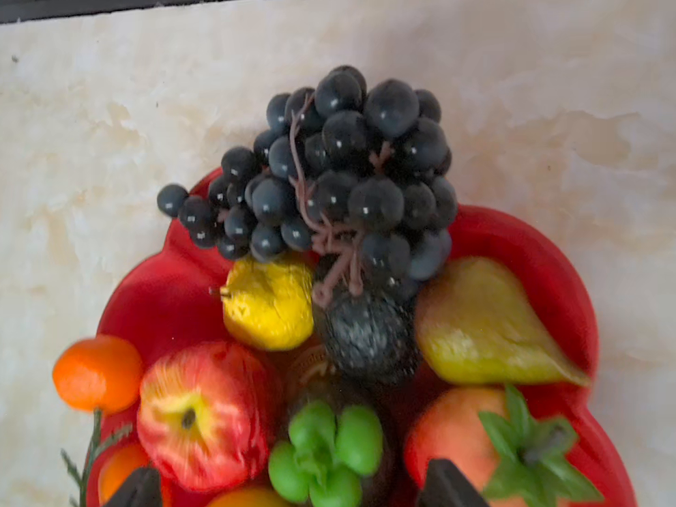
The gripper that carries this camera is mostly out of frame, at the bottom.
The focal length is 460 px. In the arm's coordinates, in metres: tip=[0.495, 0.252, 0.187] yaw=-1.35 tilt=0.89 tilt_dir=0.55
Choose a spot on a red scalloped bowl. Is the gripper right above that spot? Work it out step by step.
Red scalloped bowl: pixel (539, 254)
Going straight down, the gripper lands at: (393, 454)
Error right in the image ≈ 0.068 m
Error up in the image ≈ 0.074 m
Image right, in the arm's axes = (cos(yaw), sin(yaw)) = (cos(-1.35), sin(-1.35)) = (0.219, -0.976)
Image up, in the arm's axes = (-sin(yaw), cos(yaw)) = (0.976, 0.219)
Move = error right × image right + error up × image up = 0.068 × (0.219, -0.976) + 0.074 × (0.976, 0.219) = (0.087, -0.050) m
New position = tip + move = (0.495, 0.252) + (0.087, -0.050) = (0.582, 0.202) m
Length of the move = √(0.087² + (-0.050)²) = 0.100 m
Lined up (within 0.02 m)? 0.100 ≥ 0.02, so no
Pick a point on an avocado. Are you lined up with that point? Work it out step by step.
Avocado: pixel (365, 333)
Going straight down, the gripper lands at: (393, 454)
Error right in the image ≈ -0.007 m
Error up in the image ≈ 0.047 m
Image right, in the arm's axes = (cos(yaw), sin(yaw)) = (cos(-1.35), sin(-1.35)) = (0.219, -0.976)
Image up, in the arm's axes = (-sin(yaw), cos(yaw)) = (0.976, 0.219)
Move = error right × image right + error up × image up = -0.007 × (0.219, -0.976) + 0.047 × (0.976, 0.219) = (0.044, 0.017) m
New position = tip + move = (0.495, 0.252) + (0.044, 0.017) = (0.539, 0.269) m
Length of the move = √(0.044² + 0.017²) = 0.047 m
Lined up (within 0.02 m)? 0.047 ≥ 0.02, so no
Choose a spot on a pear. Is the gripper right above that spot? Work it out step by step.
Pear: pixel (483, 325)
Going straight down, the gripper lands at: (393, 454)
Error right in the image ≈ 0.042 m
Error up in the image ≈ 0.046 m
Image right, in the arm's axes = (cos(yaw), sin(yaw)) = (cos(-1.35), sin(-1.35)) = (0.219, -0.976)
Image up, in the arm's axes = (-sin(yaw), cos(yaw)) = (0.976, 0.219)
Move = error right × image right + error up × image up = 0.042 × (0.219, -0.976) + 0.046 × (0.976, 0.219) = (0.054, -0.031) m
New position = tip + move = (0.495, 0.252) + (0.054, -0.031) = (0.549, 0.221) m
Length of the move = √(0.054² + (-0.031)²) = 0.062 m
Lined up (within 0.02 m)? 0.062 ≥ 0.02, so no
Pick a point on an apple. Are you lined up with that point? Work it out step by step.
Apple: pixel (203, 413)
Going straight down, the gripper lands at: (393, 454)
Error right in the image ≈ -0.081 m
Error up in the image ≈ 0.014 m
Image right, in the arm's axes = (cos(yaw), sin(yaw)) = (cos(-1.35), sin(-1.35)) = (0.219, -0.976)
Image up, in the arm's axes = (-sin(yaw), cos(yaw)) = (0.976, 0.219)
Move = error right × image right + error up × image up = -0.081 × (0.219, -0.976) + 0.014 × (0.976, 0.219) = (-0.004, 0.082) m
New position = tip + move = (0.495, 0.252) + (-0.004, 0.082) = (0.491, 0.334) m
Length of the move = √((-0.004)² + 0.082²) = 0.082 m
Lined up (within 0.02 m)? 0.082 ≥ 0.02, so no
